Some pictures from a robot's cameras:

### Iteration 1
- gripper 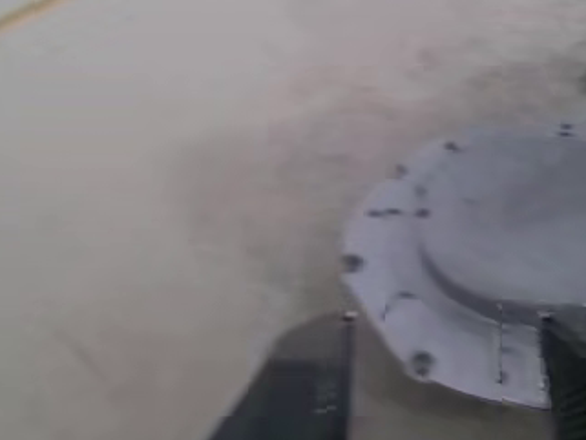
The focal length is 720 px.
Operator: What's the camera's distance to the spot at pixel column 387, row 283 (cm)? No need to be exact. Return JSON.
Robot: {"result_cm": 16}

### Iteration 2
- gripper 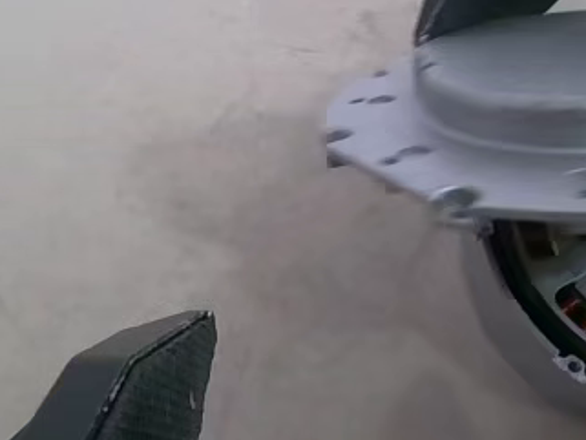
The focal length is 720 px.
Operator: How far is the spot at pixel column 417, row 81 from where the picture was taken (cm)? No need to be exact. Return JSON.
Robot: {"result_cm": 13}
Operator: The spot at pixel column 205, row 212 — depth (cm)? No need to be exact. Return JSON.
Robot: {"result_cm": 20}
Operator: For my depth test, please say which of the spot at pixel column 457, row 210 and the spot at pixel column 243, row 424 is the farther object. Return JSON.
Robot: {"result": "spot at pixel column 243, row 424"}
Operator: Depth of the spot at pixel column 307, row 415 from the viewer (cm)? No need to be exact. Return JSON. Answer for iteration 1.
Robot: {"result_cm": 7}

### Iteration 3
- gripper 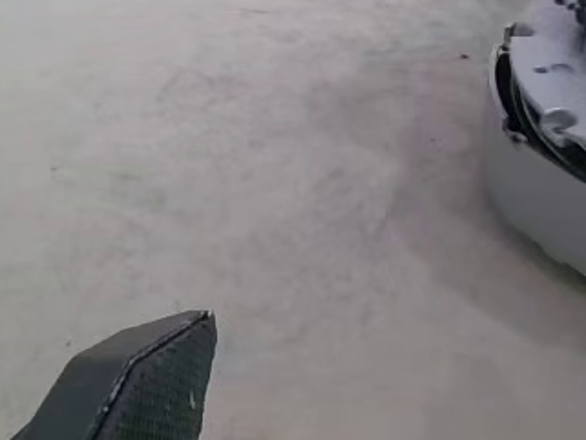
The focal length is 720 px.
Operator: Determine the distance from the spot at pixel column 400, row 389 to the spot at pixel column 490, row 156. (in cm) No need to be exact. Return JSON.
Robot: {"result_cm": 6}
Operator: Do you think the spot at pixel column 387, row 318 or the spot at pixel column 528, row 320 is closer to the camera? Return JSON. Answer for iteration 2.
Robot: {"result": "spot at pixel column 528, row 320"}
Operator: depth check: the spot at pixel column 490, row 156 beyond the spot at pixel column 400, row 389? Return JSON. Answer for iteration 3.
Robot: {"result": true}
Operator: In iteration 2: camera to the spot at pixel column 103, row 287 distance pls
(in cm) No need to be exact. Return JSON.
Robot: {"result_cm": 18}
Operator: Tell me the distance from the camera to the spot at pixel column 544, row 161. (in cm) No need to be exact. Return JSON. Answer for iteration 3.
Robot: {"result_cm": 14}
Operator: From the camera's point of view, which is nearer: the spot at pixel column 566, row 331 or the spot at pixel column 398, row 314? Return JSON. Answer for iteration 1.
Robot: {"result": "spot at pixel column 566, row 331"}
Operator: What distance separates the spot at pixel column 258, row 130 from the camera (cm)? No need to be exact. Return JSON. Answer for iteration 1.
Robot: {"result_cm": 25}
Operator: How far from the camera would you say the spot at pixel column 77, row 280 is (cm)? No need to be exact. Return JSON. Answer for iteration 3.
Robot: {"result_cm": 16}
